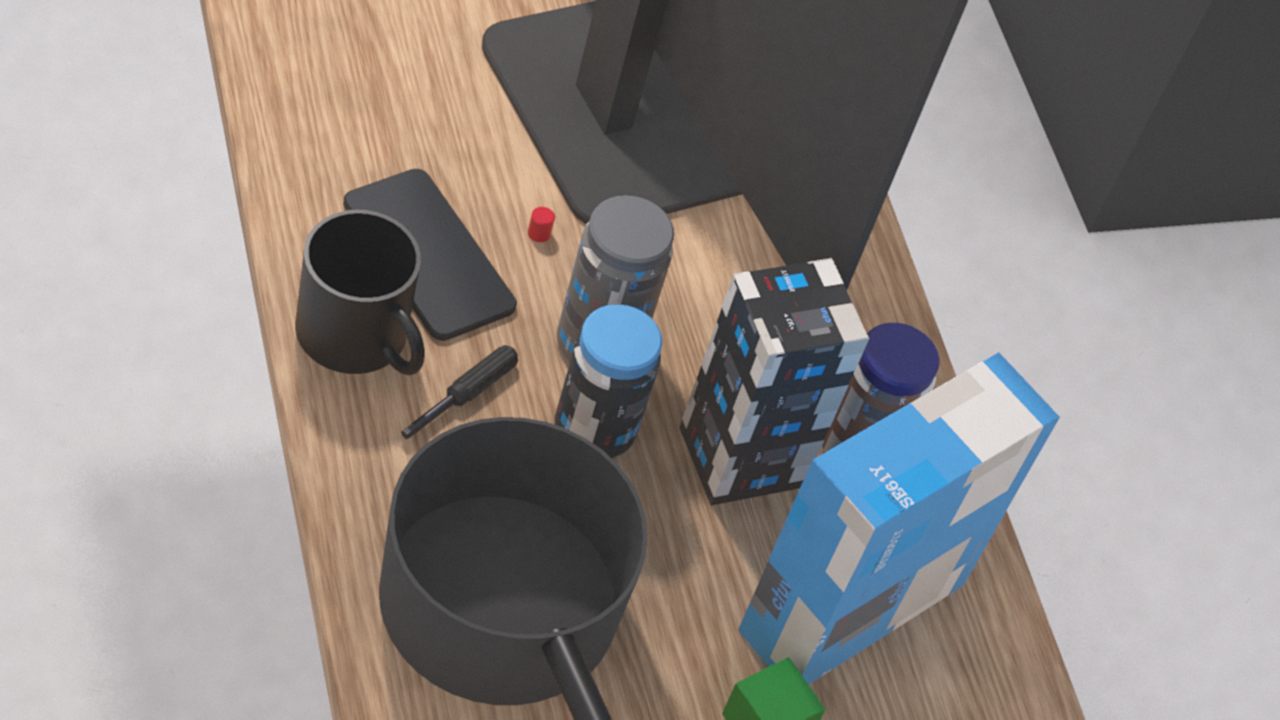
Q1. How far away does the mug at pixel (359,271) sit from the point where this was shot?
A1. approximately 1.8 m

Q2. What's the range from the camera to the jar at pixel (610,377)?
A2. approximately 1.6 m

Q3. Depth to point (418,519), please.
A3. approximately 1.7 m

Q4. What's the 3D distance the phone at pixel (447,252) to the box at pixel (771,380)?
A4. approximately 0.3 m

Q5. whether point (450,116) is farther from the viewer than the box at pixel (771,380)
(yes/no)
A5. yes

Q6. How far is it from the jar at pixel (610,377) over to the mug at pixel (359,271)?
A6. approximately 0.2 m

Q7. What's the distance from my viewpoint to point (483,45)?
A7. approximately 1.9 m

